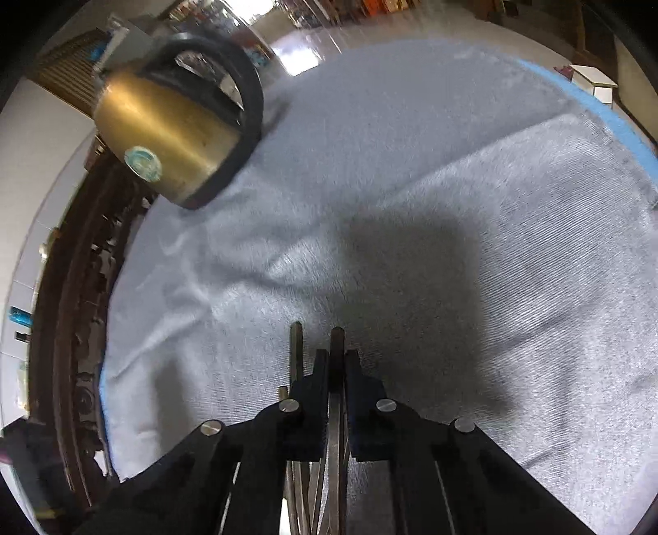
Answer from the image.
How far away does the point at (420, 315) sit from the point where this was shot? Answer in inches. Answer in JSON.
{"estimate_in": 4.6}

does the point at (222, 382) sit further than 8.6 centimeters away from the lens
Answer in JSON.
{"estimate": true}

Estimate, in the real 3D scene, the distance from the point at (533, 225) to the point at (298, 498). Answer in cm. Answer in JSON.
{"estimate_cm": 19.8}

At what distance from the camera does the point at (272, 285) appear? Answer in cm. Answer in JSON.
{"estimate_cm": 16.7}

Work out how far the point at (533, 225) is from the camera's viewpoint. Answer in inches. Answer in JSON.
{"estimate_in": 3.9}

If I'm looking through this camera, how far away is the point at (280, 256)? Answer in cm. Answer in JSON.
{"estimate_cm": 17.2}

